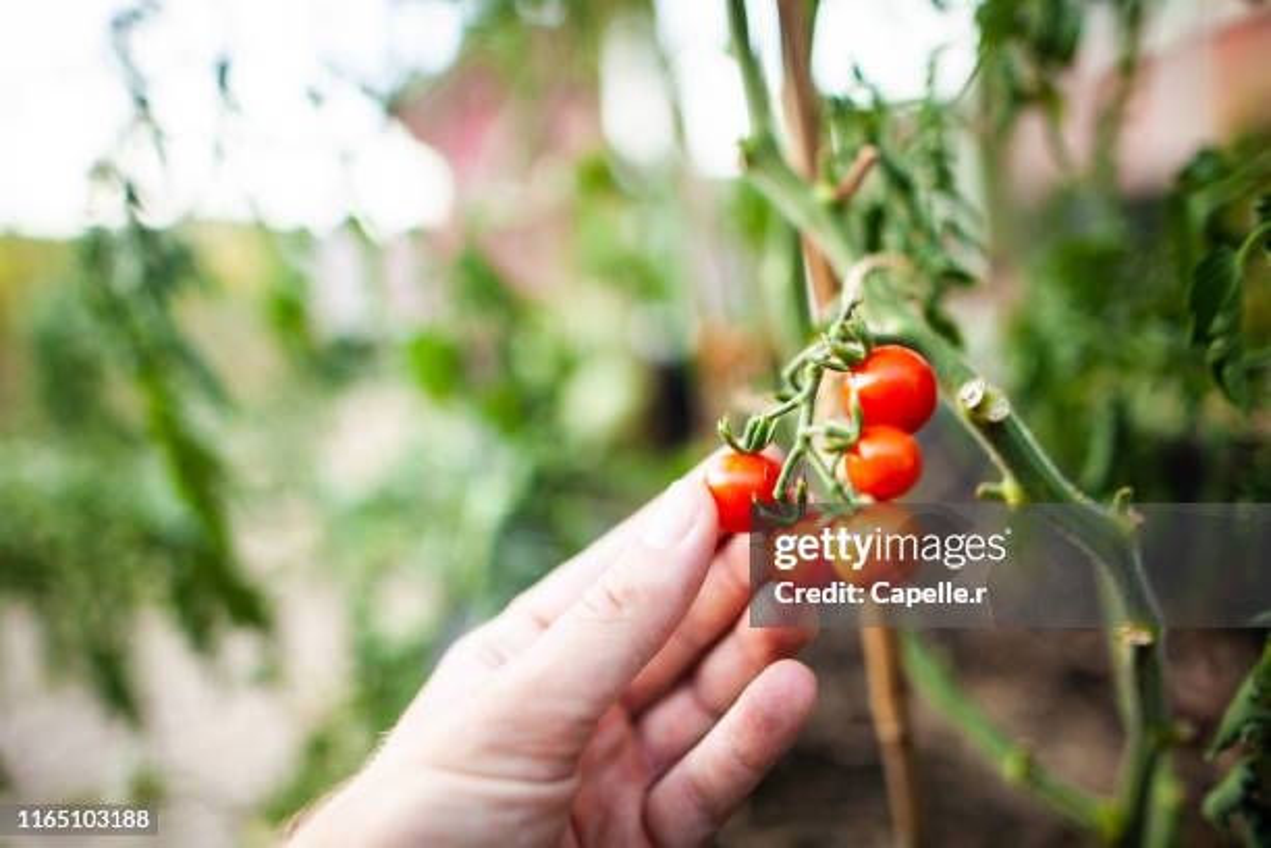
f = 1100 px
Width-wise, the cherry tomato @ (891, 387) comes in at 2.3 cm.
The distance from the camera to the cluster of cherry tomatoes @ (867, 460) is 27.9 cm.
